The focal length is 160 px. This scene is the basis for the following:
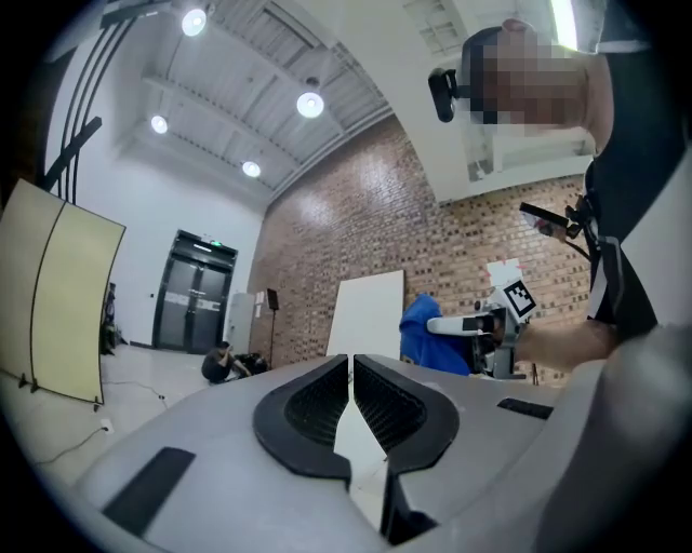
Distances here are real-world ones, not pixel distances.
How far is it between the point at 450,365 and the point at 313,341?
2.35 meters

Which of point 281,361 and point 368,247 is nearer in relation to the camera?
point 368,247

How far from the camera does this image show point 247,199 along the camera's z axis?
16.003ft

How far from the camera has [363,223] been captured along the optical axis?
2.32 meters

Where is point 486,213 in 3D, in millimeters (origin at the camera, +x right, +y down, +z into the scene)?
(1380, -633, 1319)

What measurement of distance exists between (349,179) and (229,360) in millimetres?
3812

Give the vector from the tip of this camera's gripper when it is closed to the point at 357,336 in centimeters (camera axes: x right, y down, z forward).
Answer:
(7.1, 59.2, 155.6)

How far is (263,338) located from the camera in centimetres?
321.8

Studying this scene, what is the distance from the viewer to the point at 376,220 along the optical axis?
217.9 cm

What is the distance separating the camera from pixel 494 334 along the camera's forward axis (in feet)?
0.62

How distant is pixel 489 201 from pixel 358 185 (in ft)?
6.68

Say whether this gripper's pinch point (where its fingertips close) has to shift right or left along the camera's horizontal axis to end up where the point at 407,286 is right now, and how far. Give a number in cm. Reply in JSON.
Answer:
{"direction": "right", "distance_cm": 60.0}

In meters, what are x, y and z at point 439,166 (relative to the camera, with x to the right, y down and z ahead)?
(0.823, -1.001, 1.231)

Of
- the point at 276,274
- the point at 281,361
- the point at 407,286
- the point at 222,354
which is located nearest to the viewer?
the point at 407,286

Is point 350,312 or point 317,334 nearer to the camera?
point 350,312

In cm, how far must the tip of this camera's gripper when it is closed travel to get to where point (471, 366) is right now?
23.0

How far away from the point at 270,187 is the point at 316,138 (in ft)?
8.89

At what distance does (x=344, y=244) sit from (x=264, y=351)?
278.1 centimetres

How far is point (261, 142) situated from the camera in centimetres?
359.4

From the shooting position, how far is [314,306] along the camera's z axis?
8.130 feet

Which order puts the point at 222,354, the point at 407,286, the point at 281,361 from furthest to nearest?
the point at 281,361
the point at 222,354
the point at 407,286

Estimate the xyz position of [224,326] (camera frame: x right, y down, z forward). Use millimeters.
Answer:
(-3576, 1465, 3891)

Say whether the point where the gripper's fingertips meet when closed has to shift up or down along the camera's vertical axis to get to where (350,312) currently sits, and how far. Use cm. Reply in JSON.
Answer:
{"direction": "down", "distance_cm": 38.0}

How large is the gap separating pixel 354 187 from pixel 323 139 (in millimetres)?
2657

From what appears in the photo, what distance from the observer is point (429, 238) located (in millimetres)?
1655

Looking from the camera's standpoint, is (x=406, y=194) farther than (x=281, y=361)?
No

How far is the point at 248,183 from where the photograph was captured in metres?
4.85
